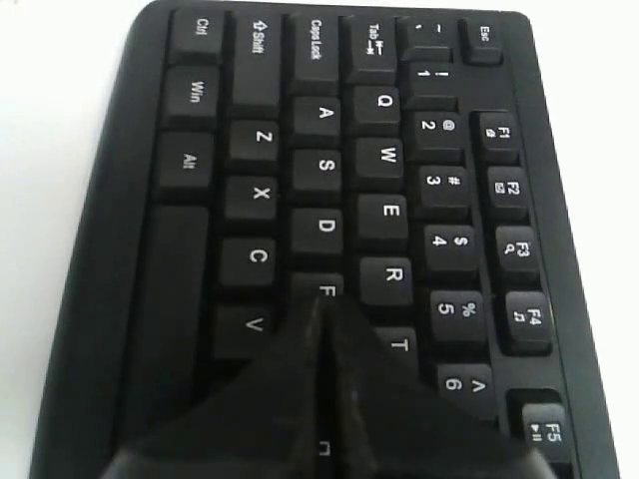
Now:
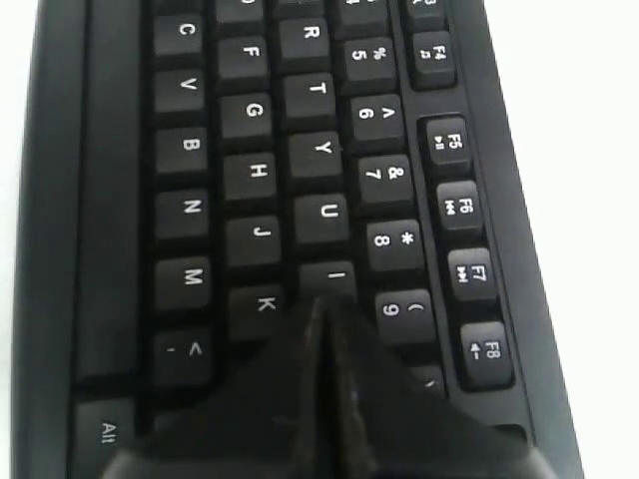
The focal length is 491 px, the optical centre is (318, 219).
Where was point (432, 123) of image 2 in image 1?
[527, 406]
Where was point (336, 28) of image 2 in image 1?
[420, 272]
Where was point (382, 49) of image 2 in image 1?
[470, 304]
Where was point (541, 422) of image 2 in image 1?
out of view
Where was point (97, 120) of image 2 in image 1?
[145, 358]
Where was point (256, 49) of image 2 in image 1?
[332, 288]
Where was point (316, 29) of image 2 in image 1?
[398, 271]
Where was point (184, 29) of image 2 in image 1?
[254, 255]
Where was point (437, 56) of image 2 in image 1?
[531, 320]
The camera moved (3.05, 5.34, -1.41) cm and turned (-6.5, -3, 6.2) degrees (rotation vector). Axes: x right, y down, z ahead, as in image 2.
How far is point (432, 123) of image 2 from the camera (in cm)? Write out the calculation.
In image 1: (527, 406)
Lens distortion: small
Without the rotation = (527, 406) rotated by (6.5, 3, -6.2) degrees = (566, 324)
Disparity in y = 324 - 123 = 201 px
Pixels from centre = 324 - 219 = 105 px
Depth = (focal length · move down - pixels from centre · move ahead) / disparity = (491 · 5.34 - 105 · (-1.41)) / 201 = (2621.94 - (-148.05)) / 201 = 2769.99 / 201 = 13.8 cm
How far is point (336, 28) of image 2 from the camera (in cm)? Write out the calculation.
In image 1: (420, 272)
Lens distortion: small
Without the rotation = (420, 272) rotated by (6.5, 3, -6.2) degrees = (449, 204)
Disparity in y = 204 - 28 = 176 px
Pixels from centre = 204 - 219 = -15 px
Depth = (focal length · move down - pixels from centre · move ahead) / disparity = (491 · 5.34 - (-15) · (-1.41)) / 176 = (2621.94 - 21.15) / 176 = 2600.79 / 176 = 14.8 cm
